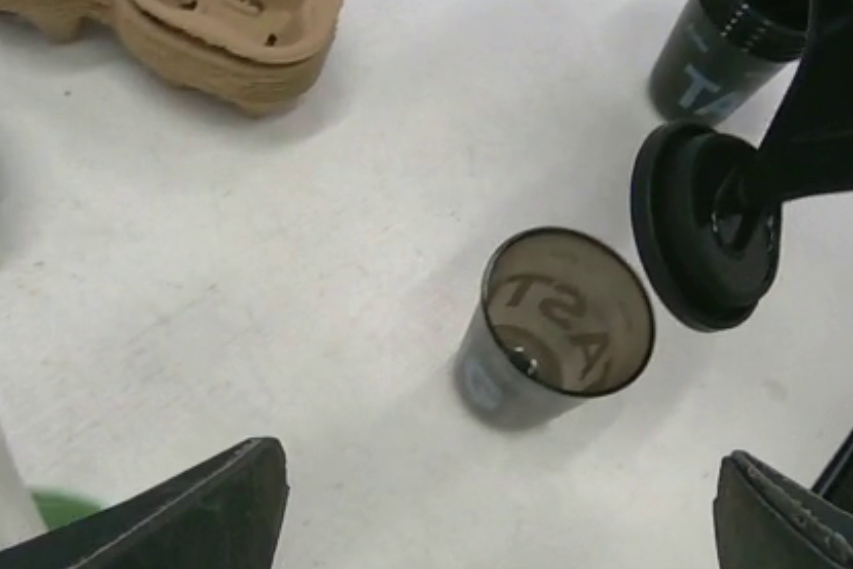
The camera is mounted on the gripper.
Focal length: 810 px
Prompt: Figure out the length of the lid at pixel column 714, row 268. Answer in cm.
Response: 8.3 centimetres

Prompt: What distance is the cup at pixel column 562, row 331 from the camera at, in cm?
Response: 43.3 centimetres

